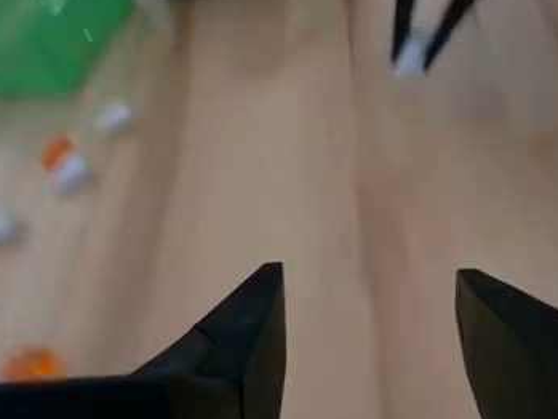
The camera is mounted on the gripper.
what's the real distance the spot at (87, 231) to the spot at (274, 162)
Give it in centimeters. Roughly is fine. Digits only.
11

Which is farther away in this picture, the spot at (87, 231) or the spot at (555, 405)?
spot at (87, 231)

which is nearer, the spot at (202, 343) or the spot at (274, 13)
spot at (202, 343)

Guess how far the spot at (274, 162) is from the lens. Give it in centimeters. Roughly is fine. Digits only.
31

